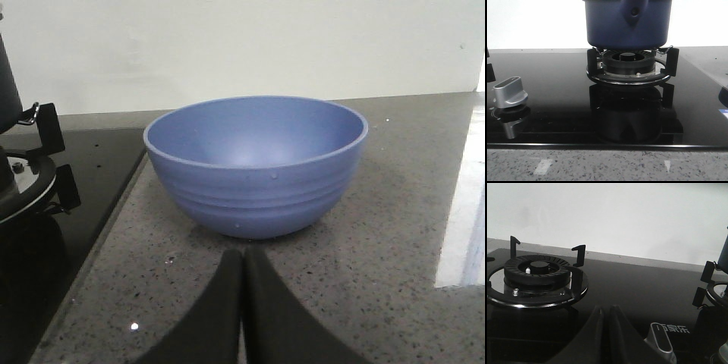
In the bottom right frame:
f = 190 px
Q1. Need to know: does aligning with the knob at x=661, y=343 require a leftward move of the jaws?
A1. No.

Q2. If we only count the gripper's forward direction, how far is the knob at x=661, y=343 from the fingertips, in m?
A2. 0.042 m.

